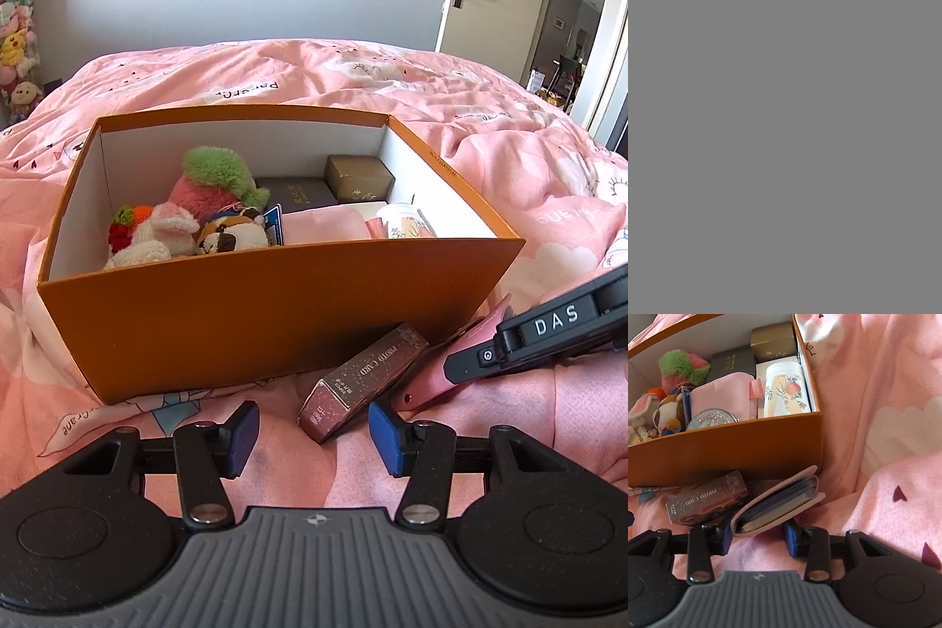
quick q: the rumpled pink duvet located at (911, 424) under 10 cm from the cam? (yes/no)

No

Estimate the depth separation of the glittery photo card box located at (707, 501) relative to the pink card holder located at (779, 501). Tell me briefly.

Depth difference is 6.0 cm.

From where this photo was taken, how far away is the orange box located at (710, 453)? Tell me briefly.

It's about 15.4 cm away.

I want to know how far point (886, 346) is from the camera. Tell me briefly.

18.3 cm, roughly.

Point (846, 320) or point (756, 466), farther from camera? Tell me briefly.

That's point (846, 320).

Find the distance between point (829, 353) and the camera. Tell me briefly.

23.7 cm or so.

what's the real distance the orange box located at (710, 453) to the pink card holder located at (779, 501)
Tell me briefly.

Approximately 7.4 cm.

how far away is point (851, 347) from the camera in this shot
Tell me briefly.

I'd say 23.2 cm.

